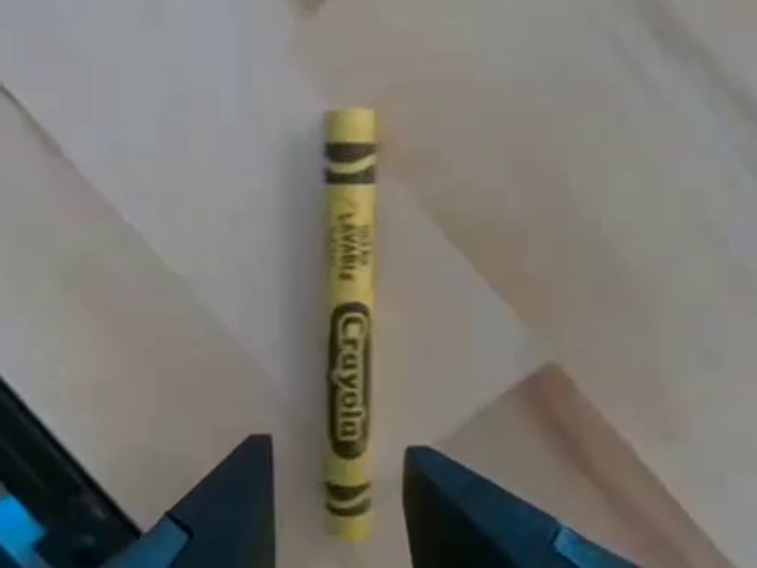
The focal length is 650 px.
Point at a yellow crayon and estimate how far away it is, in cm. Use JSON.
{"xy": [351, 124], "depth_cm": 10.3}
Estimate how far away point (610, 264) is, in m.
0.10
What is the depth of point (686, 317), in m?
0.10
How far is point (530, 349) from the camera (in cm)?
11.2
